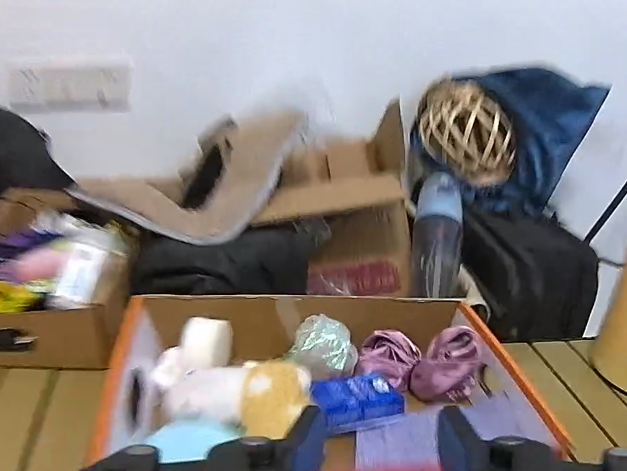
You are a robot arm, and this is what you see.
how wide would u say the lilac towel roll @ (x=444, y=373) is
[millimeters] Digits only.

51

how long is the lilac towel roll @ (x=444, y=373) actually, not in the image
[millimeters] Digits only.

72

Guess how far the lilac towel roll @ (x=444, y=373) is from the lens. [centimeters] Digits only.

46.8

